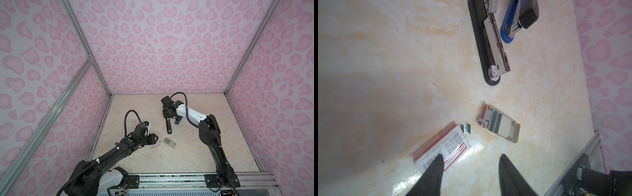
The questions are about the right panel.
how far should the hand go to the side and up or down to be in front of the staple strip at (493,6)
Answer in a sentence.
Answer:
To center the staple strip at (493,6) on the tool axis, the gripper moves 0.042 m to the right and 0.134 m up.
Along the gripper's forward direction, how far do the fingertips have left to the staple strip at (493,6)? Answer in a sentence.
Answer:
The gripper's remaining advance to be level with the staple strip at (493,6) is 0.174 m.
